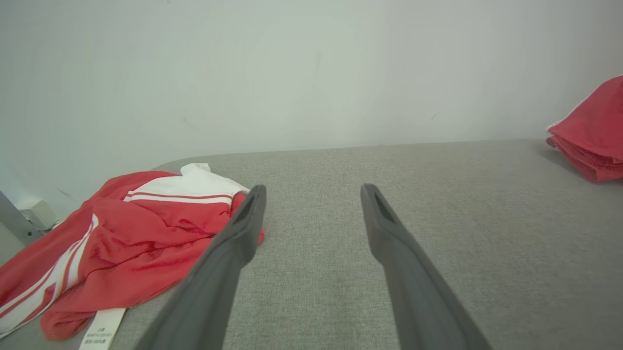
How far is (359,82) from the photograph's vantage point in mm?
507

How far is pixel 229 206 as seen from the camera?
0.25 m

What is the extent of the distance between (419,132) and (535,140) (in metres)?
0.22

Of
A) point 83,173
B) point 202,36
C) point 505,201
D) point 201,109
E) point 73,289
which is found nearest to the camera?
point 73,289

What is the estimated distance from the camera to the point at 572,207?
0.25m

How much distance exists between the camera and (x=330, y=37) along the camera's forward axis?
46.2 cm

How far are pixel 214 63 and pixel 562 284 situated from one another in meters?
0.61

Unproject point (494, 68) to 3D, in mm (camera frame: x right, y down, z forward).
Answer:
(387, -253, 489)

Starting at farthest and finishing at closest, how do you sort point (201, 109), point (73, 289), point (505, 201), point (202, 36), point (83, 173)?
1. point (83, 173)
2. point (201, 109)
3. point (202, 36)
4. point (505, 201)
5. point (73, 289)

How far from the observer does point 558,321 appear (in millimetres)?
160

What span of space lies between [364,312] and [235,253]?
5.59 inches

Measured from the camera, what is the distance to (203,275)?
0.198 feet

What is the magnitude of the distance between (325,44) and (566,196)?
0.45 metres

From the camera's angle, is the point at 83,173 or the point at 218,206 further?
the point at 83,173

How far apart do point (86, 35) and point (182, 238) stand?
0.54 metres

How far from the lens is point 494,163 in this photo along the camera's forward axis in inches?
13.23

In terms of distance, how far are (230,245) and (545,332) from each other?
0.732 feet

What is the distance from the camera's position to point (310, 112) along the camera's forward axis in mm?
539

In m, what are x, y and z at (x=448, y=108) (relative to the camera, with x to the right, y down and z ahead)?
(0.309, -0.178, 0.535)

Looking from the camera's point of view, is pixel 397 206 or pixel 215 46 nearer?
pixel 397 206

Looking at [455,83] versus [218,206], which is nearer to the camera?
[218,206]

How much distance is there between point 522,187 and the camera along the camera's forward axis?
28.1 cm

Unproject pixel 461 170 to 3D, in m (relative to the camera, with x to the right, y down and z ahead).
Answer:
(0.204, -0.021, 0.322)
